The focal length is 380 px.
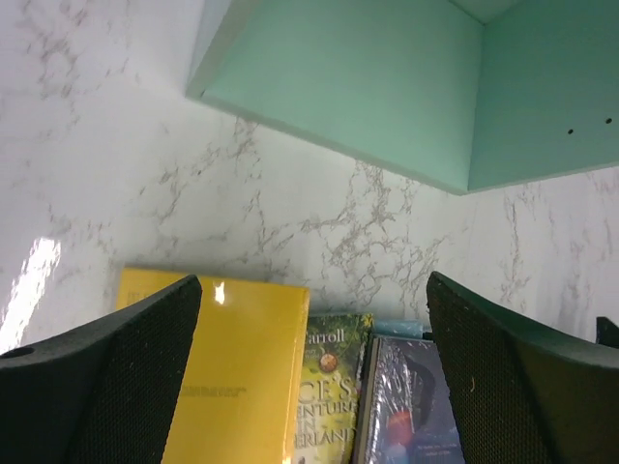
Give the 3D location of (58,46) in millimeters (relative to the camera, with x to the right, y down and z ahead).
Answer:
(-194, -141, 283)

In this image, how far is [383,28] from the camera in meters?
0.41

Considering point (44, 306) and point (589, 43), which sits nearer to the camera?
point (44, 306)

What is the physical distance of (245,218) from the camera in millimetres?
346

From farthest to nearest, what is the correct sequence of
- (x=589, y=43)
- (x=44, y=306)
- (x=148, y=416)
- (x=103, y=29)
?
(x=589, y=43), (x=103, y=29), (x=44, y=306), (x=148, y=416)

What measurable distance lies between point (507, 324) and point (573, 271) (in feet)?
2.11

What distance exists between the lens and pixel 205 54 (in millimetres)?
257

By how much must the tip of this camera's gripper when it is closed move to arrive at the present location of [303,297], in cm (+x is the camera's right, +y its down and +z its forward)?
(-0.9, 3.6, 17.2)

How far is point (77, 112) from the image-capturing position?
286 millimetres

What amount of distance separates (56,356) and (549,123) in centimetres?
44.7

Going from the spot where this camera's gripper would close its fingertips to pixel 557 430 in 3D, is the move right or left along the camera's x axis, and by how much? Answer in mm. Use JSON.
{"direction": "right", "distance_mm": 46}

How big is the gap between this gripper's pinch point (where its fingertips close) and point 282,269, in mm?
214

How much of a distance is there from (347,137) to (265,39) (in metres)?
0.12

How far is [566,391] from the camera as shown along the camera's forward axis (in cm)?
6.5

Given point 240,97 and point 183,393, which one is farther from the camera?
point 240,97

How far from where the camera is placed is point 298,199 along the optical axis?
1.227 feet

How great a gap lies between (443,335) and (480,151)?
15.18 inches

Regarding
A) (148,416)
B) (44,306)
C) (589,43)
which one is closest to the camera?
(148,416)

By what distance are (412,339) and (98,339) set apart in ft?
1.00

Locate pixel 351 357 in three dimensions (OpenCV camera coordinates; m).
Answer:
(0.033, 0.112, 0.342)

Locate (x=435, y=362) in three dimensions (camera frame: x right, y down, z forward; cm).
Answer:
(11.4, 12.2, 35.8)

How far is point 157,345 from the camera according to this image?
10.9 centimetres

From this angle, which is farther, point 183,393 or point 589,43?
point 589,43

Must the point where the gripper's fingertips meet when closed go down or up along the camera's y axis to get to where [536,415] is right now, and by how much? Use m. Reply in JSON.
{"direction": "down", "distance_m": 0.017}

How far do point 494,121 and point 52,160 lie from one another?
17.51 inches

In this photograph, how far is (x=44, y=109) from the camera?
27.6cm

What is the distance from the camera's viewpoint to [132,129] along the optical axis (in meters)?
0.30
